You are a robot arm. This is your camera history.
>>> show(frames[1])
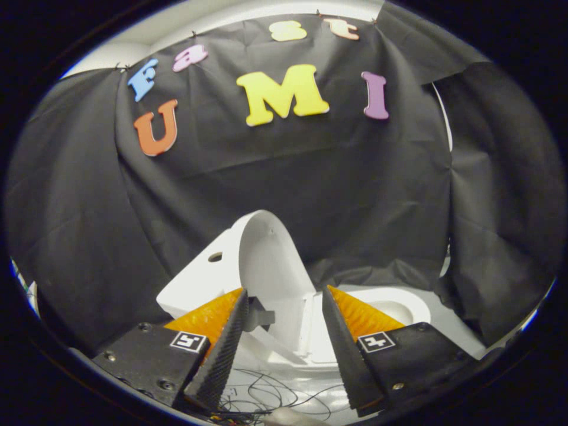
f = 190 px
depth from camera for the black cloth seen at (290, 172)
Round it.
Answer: 93 cm.
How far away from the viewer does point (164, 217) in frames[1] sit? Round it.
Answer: 103 cm.
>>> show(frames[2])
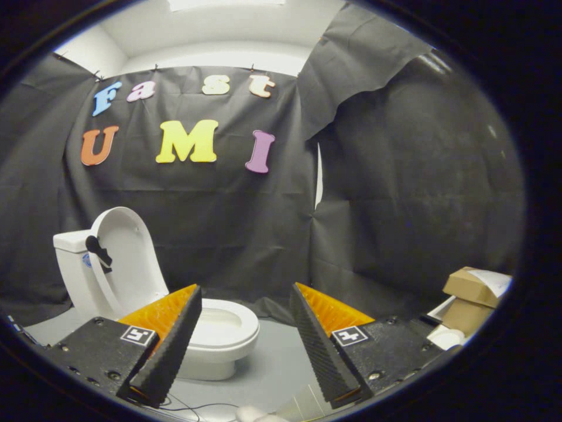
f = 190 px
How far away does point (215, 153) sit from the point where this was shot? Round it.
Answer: 106 cm.
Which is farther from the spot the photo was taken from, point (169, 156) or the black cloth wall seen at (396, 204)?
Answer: Point (169, 156).
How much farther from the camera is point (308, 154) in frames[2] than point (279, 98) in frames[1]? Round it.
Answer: 37 cm.
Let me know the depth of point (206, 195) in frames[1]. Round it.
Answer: 98 cm.
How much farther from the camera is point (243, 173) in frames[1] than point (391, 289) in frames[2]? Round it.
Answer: 37 cm.
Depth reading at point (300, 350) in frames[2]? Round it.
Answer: 69 cm.
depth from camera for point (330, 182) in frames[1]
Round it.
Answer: 95 cm.
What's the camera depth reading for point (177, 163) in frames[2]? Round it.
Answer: 100 cm.
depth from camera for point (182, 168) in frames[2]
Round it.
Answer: 102 cm.
